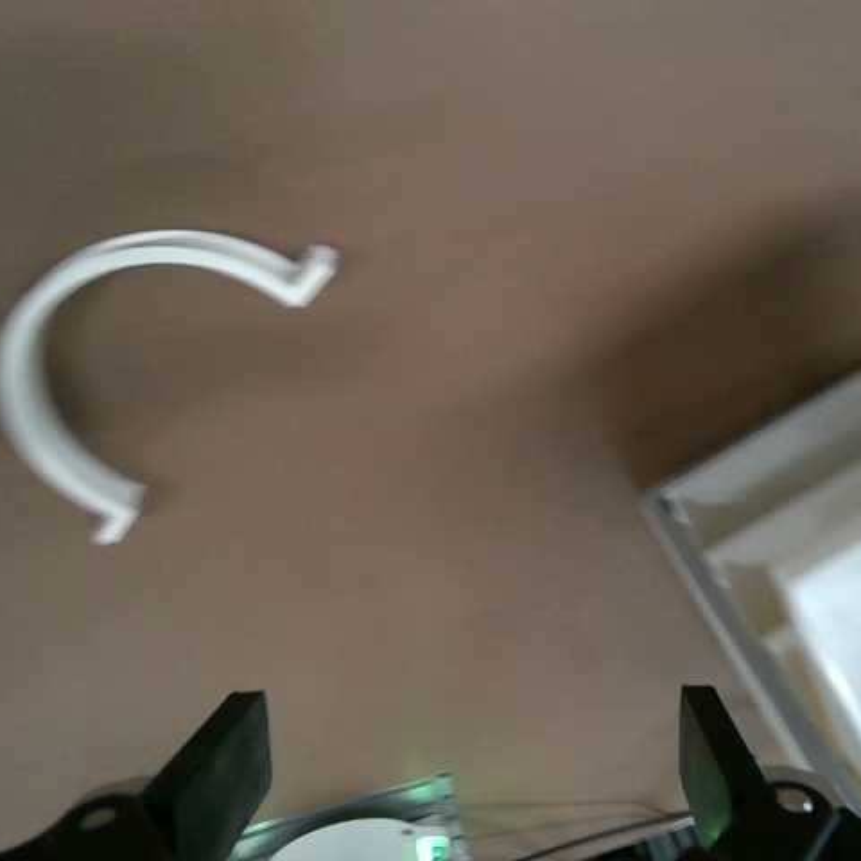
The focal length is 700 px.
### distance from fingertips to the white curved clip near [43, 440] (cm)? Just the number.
28.8

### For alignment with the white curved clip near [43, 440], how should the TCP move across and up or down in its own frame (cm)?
22.3 to the left, 4.6 up

